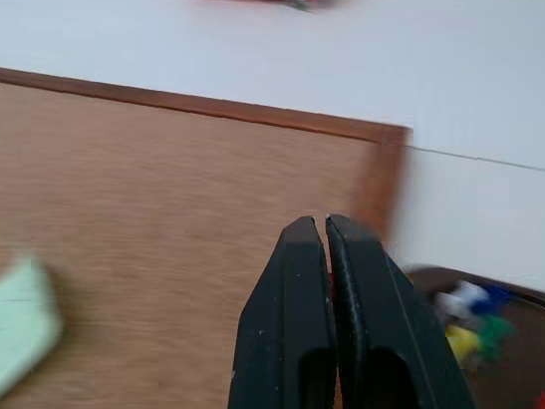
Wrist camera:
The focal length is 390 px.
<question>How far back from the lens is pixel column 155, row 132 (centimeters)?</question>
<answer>Roughly 24.0 centimeters.</answer>
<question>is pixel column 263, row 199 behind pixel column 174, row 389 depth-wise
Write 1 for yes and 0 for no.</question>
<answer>1</answer>
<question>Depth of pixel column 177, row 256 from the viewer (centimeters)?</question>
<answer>The depth is 16.4 centimeters.</answer>
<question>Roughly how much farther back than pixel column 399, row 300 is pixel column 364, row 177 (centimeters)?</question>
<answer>About 13.2 centimeters.</answer>
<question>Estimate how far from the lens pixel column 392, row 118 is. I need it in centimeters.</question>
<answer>Somewhere near 25.1 centimeters.</answer>
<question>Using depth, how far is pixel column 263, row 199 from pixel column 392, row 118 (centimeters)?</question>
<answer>Best guess: 11.5 centimeters.</answer>
